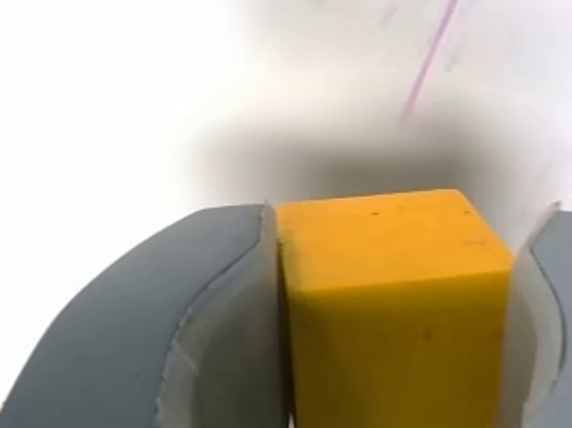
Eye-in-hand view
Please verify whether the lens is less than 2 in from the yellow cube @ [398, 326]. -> no
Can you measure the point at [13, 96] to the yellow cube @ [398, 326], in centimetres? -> ~14.9 cm
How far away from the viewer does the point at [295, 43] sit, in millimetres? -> ~206 mm
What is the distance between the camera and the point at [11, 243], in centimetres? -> ~23.1 cm
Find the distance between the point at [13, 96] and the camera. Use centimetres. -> ~21.0 cm
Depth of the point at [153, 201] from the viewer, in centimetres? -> ~22.5 cm
